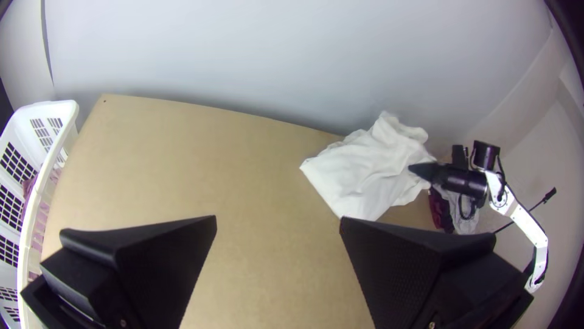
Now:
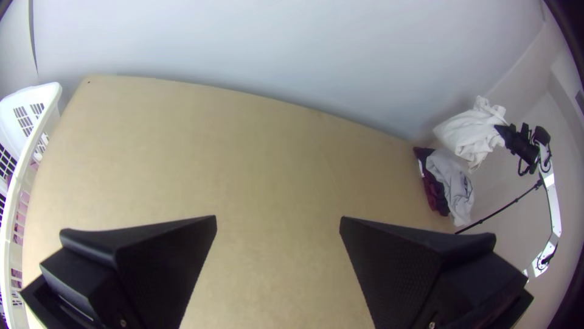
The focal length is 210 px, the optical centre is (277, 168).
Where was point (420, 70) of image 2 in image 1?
[427, 88]
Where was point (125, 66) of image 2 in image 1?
[140, 84]
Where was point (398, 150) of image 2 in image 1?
hidden
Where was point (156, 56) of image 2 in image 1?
[169, 76]
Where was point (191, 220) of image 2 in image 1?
on the gripper
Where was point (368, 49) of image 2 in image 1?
[375, 69]
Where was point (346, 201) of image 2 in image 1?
hidden
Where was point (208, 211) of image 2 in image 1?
hidden
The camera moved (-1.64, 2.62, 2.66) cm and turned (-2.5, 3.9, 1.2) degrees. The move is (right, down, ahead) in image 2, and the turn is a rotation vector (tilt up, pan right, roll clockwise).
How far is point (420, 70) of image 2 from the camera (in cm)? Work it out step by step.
Match in image 1: (427, 88)
Lens distortion: too large to triangulate
Depth by eye ~ 55.5 cm
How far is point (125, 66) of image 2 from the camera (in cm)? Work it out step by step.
Match in image 1: (140, 84)
Lens distortion: too large to triangulate
Depth by eye ~ 42.8 cm
